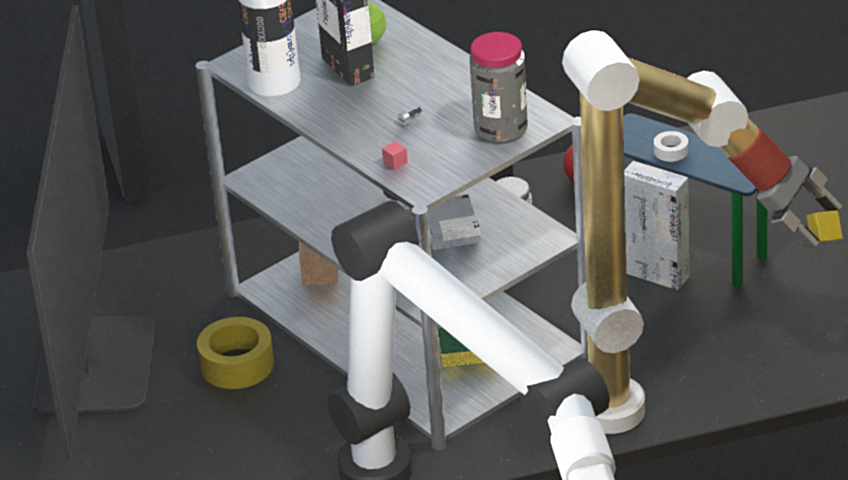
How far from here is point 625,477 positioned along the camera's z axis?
207.65 inches

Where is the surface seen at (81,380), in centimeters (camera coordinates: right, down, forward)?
(-50.0, 20.5, 436.8)

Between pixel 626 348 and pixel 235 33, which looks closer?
pixel 626 348

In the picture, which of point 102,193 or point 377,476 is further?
point 102,193

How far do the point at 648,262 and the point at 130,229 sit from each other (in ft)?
5.417

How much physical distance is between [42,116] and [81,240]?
6.235 feet

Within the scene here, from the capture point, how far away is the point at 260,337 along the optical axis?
4.482 meters

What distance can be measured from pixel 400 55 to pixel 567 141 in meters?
1.744

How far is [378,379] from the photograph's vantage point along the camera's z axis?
4137mm

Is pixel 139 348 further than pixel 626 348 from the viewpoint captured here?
Yes

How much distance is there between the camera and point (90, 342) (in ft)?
14.851

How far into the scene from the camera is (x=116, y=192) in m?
6.051

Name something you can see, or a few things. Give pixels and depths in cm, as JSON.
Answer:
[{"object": "block", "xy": [825, 226], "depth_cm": 430.1}, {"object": "box", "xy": [657, 225], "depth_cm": 452.9}]

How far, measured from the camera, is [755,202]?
4.747 metres

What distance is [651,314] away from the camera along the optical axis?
4541mm

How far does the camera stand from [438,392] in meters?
4.262

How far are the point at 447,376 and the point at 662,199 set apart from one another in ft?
1.377

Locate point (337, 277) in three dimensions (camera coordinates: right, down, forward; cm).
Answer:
(-13.4, 5.8, 463.0)
